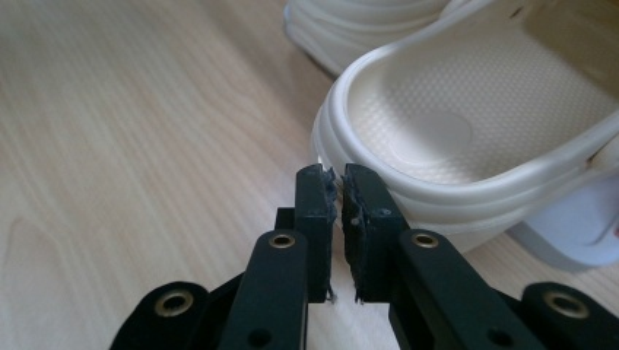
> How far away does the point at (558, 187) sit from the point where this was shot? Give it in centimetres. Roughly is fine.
10 cm.
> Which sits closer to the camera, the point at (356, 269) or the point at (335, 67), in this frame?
The point at (356, 269).
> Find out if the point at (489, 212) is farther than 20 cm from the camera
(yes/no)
No.
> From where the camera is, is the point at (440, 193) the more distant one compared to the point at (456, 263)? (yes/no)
Yes.
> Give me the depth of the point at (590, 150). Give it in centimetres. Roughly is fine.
9 cm.
